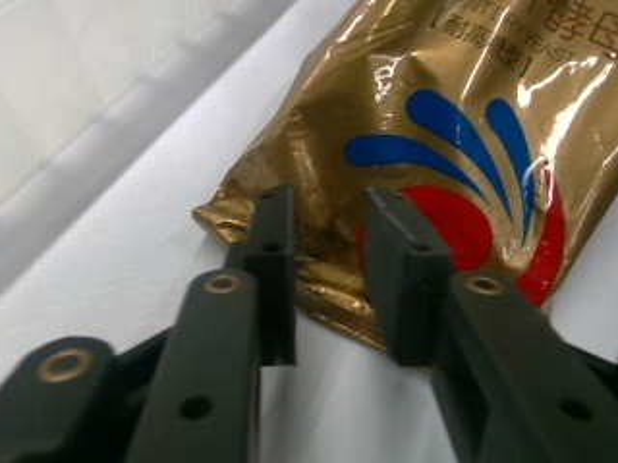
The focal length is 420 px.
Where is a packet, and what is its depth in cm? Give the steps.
Pixel: (481, 105)
Opposite edges: (336, 29), (595, 221)
Size in the image = √((595 - 336)² + (221 - 29)²) = 322 px
True size ≈ 7.7 cm
Depth = focal length · true size / size in the image = 420 · 7.7 / 322 = 10.0 cm
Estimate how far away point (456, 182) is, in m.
0.097
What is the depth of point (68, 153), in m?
0.139
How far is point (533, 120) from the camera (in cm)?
9.7
